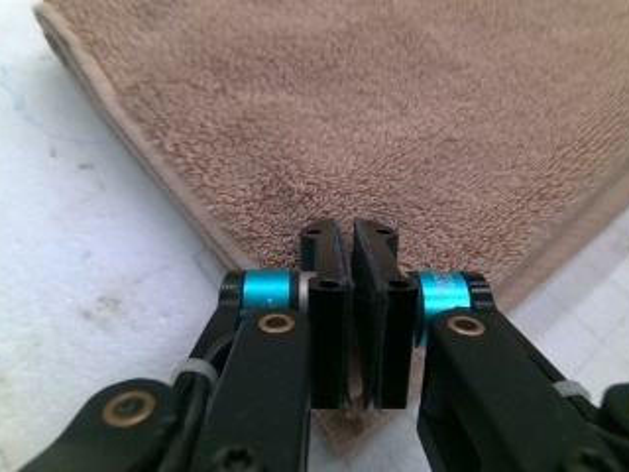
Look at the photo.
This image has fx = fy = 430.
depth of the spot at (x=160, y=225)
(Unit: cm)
I'd say 13.3cm.
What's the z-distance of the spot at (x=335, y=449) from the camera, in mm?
Approximately 103mm.
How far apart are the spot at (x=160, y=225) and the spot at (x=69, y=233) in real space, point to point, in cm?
They're about 2.8cm apart.
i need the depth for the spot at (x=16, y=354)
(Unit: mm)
Approximately 110mm.
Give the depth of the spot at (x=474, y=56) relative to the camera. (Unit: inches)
Close to 7.6in.
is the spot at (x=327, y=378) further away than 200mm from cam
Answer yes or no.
no
